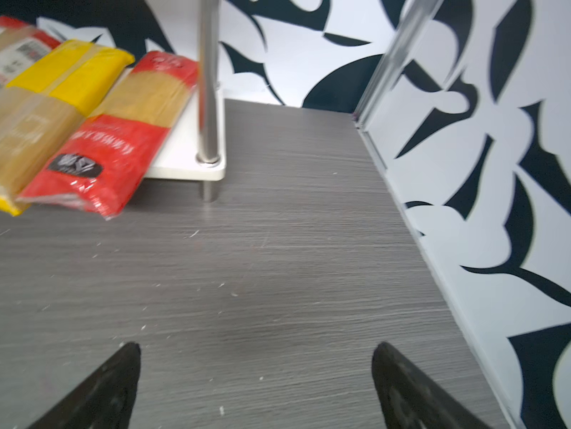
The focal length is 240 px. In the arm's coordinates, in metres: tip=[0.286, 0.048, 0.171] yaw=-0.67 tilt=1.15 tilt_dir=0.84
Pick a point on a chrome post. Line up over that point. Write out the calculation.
Chrome post: at (207, 93)
Where the gripper would land: (237, 394)
Gap right in the picture ≈ -0.045 m
Gap up in the picture ≈ 0.203 m
Picture right, in the arm's axes = (cos(yaw), sin(yaw)) = (cos(-0.67), sin(-0.67)) = (0.784, -0.621)
Picture up, in the arm's axes = (-sin(yaw), cos(yaw)) = (0.621, 0.784)
Move = gap right × picture right + gap up × picture up = -0.045 × (0.784, -0.621) + 0.203 × (0.621, 0.784) = (0.091, 0.187) m
Target = tip + move = (0.286, 0.048) + (0.091, 0.187) = (0.377, 0.235) m
Length of the move = √(0.091² + 0.187²) = 0.208 m
Already lined up (within 0.02 m)? 0.208 ≥ 0.02, so no
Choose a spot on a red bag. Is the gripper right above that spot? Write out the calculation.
Red bag: at (109, 148)
Where the gripper would land: (237, 394)
Gap right in the picture ≈ -0.136 m
Gap up in the picture ≈ 0.173 m
Picture right, in the arm's axes = (cos(yaw), sin(yaw)) = (cos(-0.67), sin(-0.67)) = (0.784, -0.621)
Picture up, in the arm's axes = (-sin(yaw), cos(yaw)) = (0.621, 0.784)
Move = gap right × picture right + gap up × picture up = -0.136 × (0.784, -0.621) + 0.173 × (0.621, 0.784) = (0.001, 0.220) m
Target = tip + move = (0.286, 0.048) + (0.001, 0.220) = (0.287, 0.268) m
Length of the move = √(0.001² + 0.220²) = 0.220 m
Lined up (within 0.02 m)? 0.220 ≥ 0.02, so no
